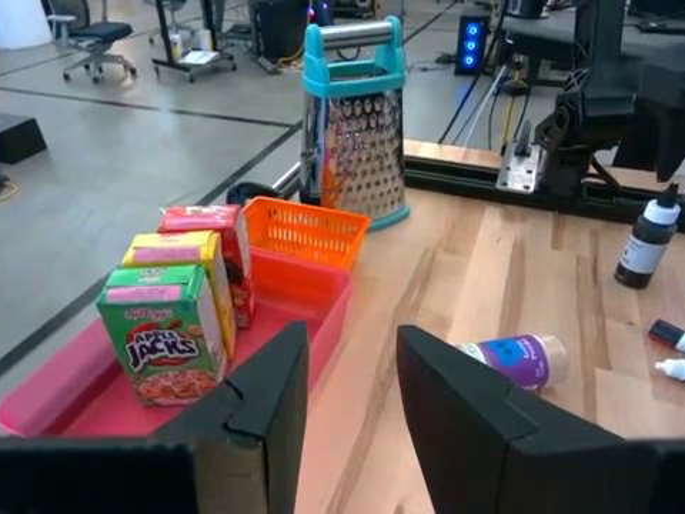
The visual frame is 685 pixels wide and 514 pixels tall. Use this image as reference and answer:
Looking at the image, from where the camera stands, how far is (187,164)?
8.940 ft

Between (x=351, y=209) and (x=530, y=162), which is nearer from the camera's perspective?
(x=351, y=209)

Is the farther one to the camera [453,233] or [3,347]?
[3,347]

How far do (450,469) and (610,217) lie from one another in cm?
66.0

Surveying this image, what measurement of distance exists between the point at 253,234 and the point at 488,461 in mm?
521

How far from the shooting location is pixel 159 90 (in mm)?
3873

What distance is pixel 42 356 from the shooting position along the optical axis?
5.029 feet

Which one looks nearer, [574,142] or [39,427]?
[39,427]

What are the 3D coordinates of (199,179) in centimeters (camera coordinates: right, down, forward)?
(-81.4, -44.0, 257.1)

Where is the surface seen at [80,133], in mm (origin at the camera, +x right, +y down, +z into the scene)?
(-1847, -872, 3130)

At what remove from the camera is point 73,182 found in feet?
8.408

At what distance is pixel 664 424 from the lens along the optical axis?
0.388 metres

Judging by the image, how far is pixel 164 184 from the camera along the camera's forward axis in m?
2.526

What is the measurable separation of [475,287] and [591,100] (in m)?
0.259

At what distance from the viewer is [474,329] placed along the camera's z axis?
0.475 meters

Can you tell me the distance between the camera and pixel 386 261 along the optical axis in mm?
564

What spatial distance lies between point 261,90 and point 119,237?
220.5cm
